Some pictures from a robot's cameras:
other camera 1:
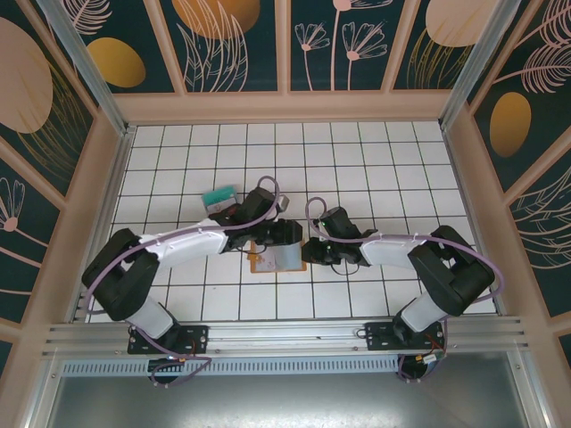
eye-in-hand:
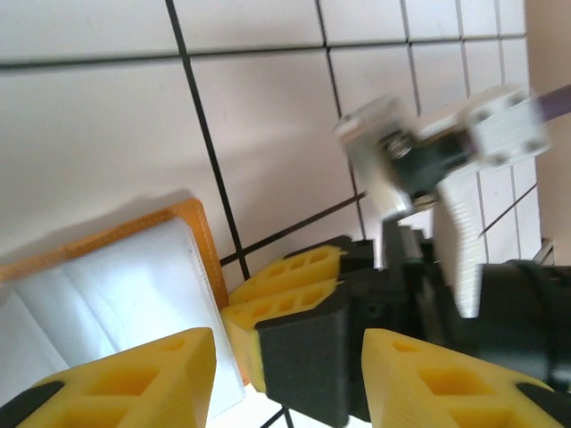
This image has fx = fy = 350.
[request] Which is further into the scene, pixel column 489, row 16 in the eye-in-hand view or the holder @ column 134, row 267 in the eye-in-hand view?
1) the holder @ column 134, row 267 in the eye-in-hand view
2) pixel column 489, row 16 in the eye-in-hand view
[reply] 2) pixel column 489, row 16 in the eye-in-hand view
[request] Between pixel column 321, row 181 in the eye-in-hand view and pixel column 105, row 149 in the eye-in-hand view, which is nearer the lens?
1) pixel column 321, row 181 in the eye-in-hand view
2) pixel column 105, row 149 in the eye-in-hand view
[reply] 2) pixel column 105, row 149 in the eye-in-hand view
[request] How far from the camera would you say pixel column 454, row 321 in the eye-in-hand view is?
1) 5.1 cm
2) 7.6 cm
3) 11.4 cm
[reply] 3) 11.4 cm
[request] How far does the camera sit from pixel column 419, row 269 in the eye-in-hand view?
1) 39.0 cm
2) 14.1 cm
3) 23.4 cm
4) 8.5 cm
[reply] 2) 14.1 cm
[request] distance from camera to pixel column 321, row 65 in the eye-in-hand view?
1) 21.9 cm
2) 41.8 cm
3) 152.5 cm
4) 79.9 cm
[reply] 1) 21.9 cm
